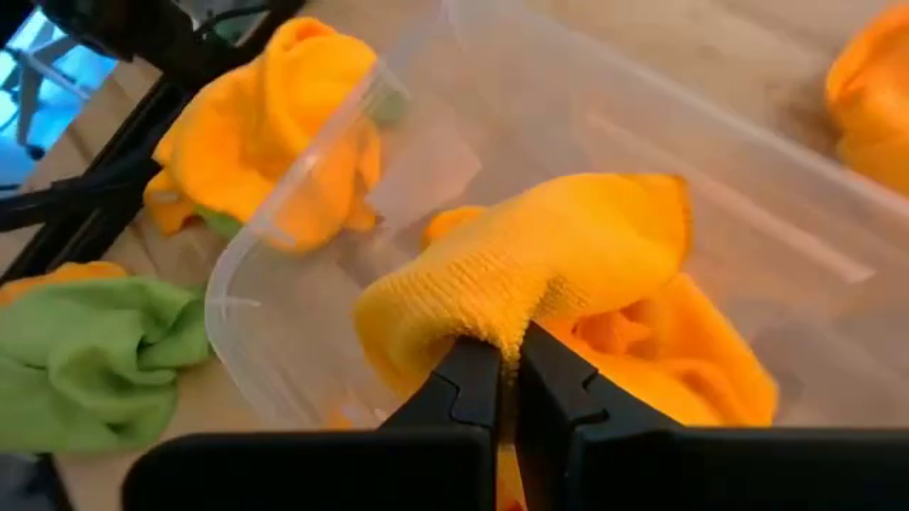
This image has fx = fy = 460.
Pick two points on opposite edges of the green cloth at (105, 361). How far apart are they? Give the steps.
Actual size ~ 14.4 cm
Edge pixels: (105, 278), (105, 449)
Apparent size = 449 - 278 = 171 px
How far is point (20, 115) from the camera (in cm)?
195.3
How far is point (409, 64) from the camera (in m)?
0.205
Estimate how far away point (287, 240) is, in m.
0.221
